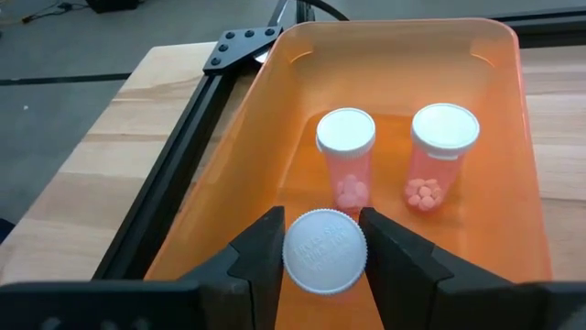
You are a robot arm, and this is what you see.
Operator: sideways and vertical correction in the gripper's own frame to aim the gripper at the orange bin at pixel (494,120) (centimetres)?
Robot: right 8.9 and up 2.7
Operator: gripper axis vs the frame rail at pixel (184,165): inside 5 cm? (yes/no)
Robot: no
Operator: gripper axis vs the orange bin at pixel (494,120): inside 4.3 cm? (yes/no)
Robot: no
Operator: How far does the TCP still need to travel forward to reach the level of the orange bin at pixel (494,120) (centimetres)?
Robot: 5.0
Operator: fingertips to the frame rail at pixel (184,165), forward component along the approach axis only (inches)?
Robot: 4.1
